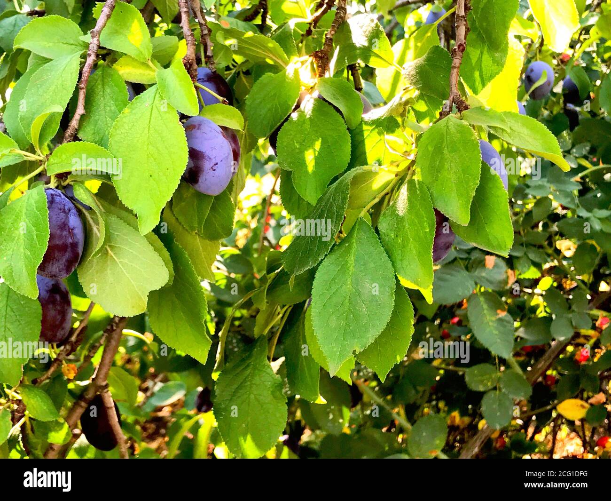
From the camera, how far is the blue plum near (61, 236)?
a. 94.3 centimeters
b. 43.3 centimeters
b
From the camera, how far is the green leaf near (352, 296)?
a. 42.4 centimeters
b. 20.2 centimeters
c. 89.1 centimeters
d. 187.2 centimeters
a
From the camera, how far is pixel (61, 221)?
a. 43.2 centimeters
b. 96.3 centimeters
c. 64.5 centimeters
a
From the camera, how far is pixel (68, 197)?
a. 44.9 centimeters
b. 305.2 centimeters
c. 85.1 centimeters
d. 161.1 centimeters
a
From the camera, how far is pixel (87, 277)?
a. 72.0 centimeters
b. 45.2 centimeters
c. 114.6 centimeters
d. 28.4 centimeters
b
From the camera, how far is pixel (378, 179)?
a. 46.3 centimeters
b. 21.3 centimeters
a
